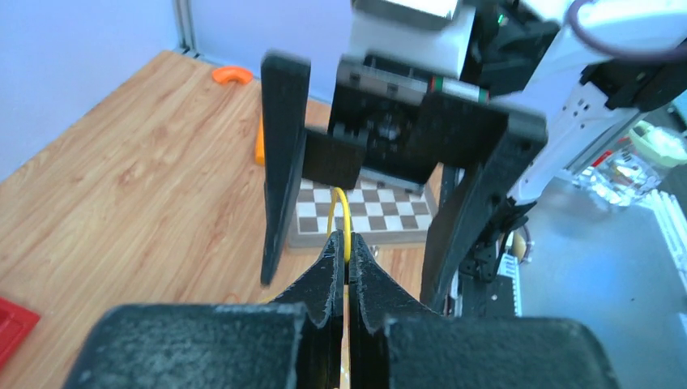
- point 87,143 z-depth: 62.0 cm
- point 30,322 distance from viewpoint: 41.8 cm
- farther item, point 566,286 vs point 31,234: point 566,286
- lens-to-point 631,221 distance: 81.2 cm
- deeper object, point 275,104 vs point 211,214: point 211,214
